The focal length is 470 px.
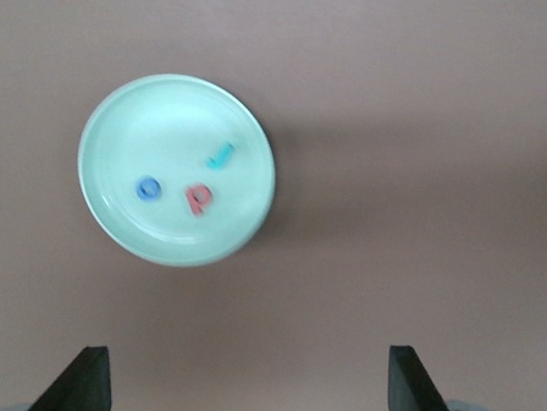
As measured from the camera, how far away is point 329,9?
17.81 inches

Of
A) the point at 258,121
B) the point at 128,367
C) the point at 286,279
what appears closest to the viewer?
the point at 258,121

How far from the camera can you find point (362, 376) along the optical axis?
0.58m

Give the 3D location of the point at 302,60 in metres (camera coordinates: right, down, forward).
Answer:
(0.029, -0.146, 0.468)

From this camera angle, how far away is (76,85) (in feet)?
1.56

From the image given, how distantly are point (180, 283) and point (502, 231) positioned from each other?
1.201 ft

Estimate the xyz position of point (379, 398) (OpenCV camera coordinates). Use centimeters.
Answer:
(13.0, 23.5, 59.0)

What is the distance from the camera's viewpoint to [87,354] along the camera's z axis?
145 mm

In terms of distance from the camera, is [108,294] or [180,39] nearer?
[180,39]

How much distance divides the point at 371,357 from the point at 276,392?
0.12 metres

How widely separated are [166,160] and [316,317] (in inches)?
9.73

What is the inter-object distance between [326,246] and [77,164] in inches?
11.13

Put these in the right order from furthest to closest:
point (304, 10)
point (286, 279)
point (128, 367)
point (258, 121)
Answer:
point (128, 367) → point (286, 279) → point (258, 121) → point (304, 10)

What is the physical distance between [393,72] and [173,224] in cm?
28.0

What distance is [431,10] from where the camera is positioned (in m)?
0.45

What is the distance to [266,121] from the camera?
488mm

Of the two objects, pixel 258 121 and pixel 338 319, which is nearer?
pixel 258 121

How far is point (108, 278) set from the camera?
543 millimetres

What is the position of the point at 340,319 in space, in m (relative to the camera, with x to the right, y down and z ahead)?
(0.077, 0.132, 0.557)

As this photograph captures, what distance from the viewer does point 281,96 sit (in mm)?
479

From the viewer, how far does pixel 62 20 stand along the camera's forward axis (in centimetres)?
45.7

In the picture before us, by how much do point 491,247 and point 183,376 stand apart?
39.0 cm

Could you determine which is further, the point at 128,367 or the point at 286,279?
the point at 128,367
